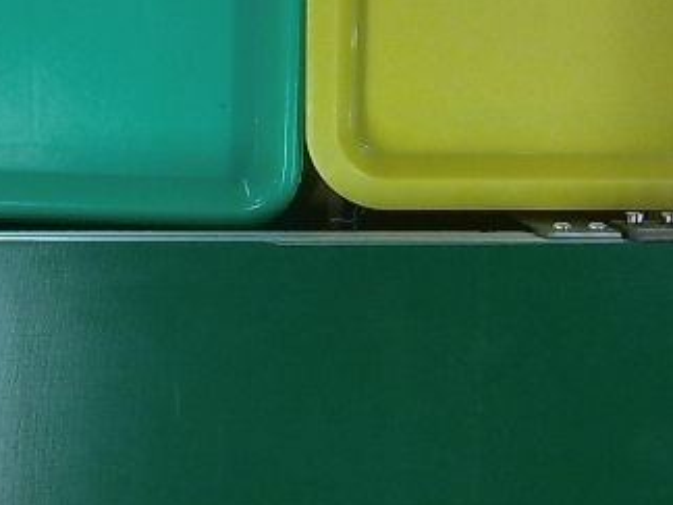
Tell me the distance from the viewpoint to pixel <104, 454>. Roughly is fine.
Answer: 0.41 meters
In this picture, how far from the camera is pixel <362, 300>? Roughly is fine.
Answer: 0.40 meters
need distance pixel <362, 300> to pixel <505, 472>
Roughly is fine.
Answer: 0.10 meters
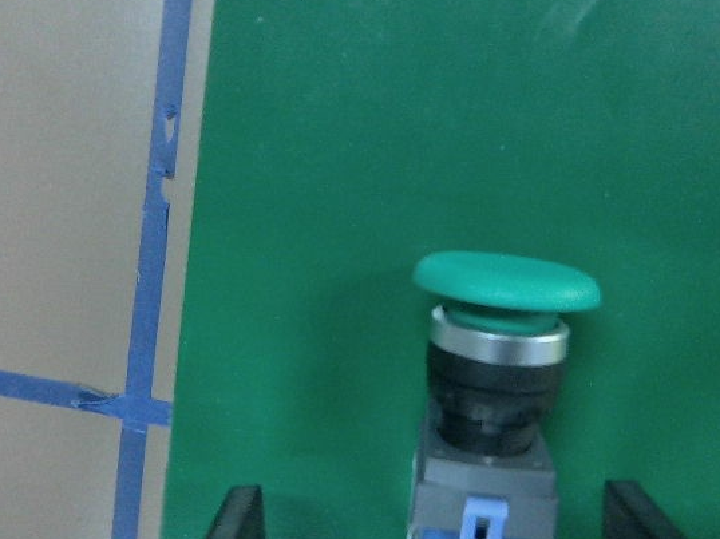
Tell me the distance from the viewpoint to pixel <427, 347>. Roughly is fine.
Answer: 0.14 meters
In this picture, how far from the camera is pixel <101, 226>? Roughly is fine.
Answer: 0.23 meters
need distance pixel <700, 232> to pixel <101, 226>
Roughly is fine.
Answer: 0.20 meters
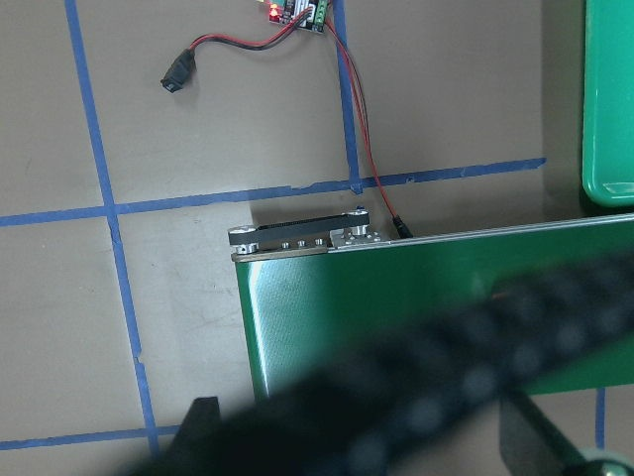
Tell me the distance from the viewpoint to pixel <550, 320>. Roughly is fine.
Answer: 0.13 meters
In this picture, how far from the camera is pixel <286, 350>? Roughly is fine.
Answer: 0.40 meters
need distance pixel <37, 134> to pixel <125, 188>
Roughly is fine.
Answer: 0.09 meters
